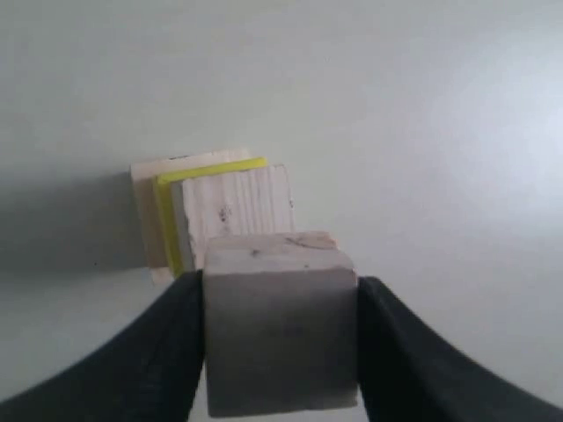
how far away is the point at 374,161 from the camera in this shot
In millimetres, please. A rough figure will do.
421

Which would the camera see as farther away: the point at 151,69 or the point at 511,85?
point at 511,85

Give me the depth of the point at 331,200. In millimetres, please. A rough figure will do.
406

closer to camera: the point at 317,140 or the point at 77,321?
point at 77,321

camera to the point at 376,287 distance pls
In millimetres, please. A rough figure will do.
108

